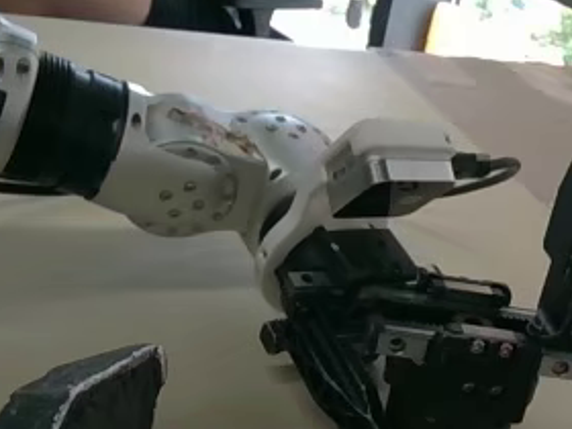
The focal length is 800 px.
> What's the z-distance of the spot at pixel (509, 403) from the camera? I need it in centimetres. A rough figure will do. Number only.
27
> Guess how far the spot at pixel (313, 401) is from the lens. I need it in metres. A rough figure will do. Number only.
0.33
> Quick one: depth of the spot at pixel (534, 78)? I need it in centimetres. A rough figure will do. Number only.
85
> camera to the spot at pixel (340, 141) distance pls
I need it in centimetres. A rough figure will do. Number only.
32
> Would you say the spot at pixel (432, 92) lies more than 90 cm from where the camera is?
No.
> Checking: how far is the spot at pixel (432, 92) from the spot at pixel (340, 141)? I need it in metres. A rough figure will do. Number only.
0.44
